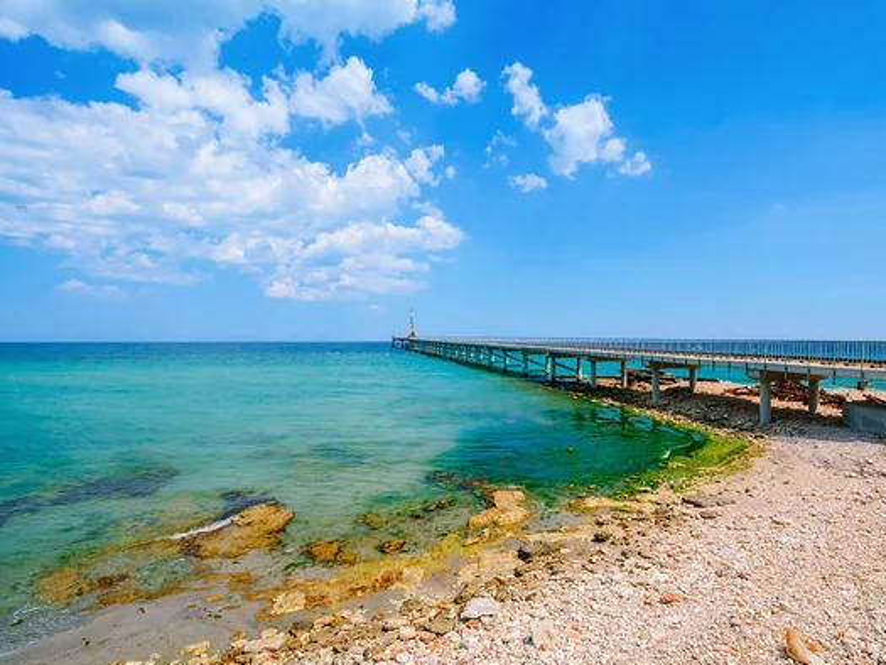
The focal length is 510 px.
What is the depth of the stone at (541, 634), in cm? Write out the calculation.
Opposite edges: (541, 620), (541, 648)
Physical size ~ 35.1 cm
Apparent size = 648 - 620 = 28 px
Depth = focal length * physical size / apparent size = 510 * 35.1 / 28 = 639.3 cm
